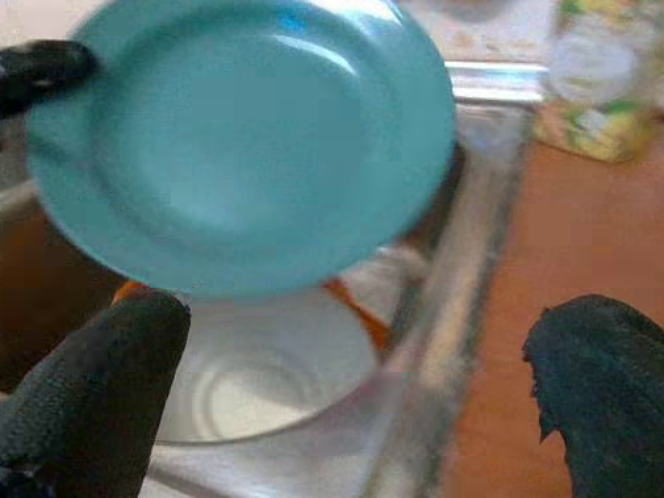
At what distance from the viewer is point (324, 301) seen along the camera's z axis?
405mm

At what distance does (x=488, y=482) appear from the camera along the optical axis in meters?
0.187

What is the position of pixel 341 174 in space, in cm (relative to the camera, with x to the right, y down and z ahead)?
(0.5, -4.0, 28.7)

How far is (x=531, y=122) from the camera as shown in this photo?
0.441 m

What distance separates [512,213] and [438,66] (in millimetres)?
104

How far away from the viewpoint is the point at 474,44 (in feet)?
1.664

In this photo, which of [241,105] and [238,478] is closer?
[238,478]

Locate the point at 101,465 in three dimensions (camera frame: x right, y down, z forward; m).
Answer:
(-0.030, 0.028, 0.066)

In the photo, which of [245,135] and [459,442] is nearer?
[459,442]

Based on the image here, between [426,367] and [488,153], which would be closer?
[426,367]

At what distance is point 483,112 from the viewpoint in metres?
0.462

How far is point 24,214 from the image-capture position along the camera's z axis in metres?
0.439

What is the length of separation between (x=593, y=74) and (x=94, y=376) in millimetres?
383

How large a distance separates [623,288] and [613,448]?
0.723ft

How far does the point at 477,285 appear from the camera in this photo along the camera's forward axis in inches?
10.74

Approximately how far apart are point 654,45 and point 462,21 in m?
0.200

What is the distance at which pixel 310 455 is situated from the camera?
0.646 feet
